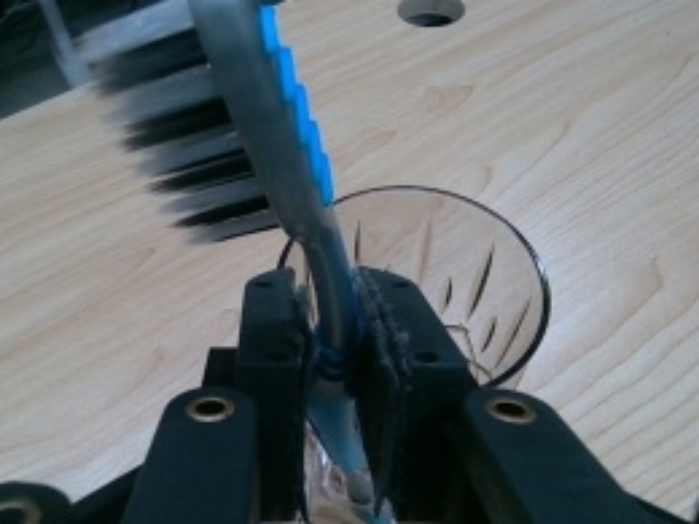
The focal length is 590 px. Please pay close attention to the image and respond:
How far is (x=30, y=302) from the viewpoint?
0.284 meters

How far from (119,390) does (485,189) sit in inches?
8.69

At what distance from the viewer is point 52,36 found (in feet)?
4.691

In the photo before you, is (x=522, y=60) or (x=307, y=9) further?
(x=307, y=9)

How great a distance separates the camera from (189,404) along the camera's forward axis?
0.071 m

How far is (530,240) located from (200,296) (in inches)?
6.76

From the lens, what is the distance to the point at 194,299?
28.8cm

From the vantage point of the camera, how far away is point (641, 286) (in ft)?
0.978

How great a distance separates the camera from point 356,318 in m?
0.096

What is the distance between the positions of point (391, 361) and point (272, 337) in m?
0.017

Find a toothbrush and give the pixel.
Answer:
[270, 111]

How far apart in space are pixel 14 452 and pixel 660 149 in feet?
1.224

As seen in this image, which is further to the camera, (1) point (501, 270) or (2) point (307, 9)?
(2) point (307, 9)

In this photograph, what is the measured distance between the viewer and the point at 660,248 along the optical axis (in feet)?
1.027

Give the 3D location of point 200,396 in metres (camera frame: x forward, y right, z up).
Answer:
(0.073, -0.019, -0.017)

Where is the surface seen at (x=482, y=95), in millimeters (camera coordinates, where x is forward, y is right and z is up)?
(390, 82, 105)

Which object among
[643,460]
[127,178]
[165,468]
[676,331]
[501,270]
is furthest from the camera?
[127,178]

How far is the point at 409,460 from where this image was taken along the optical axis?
0.079m
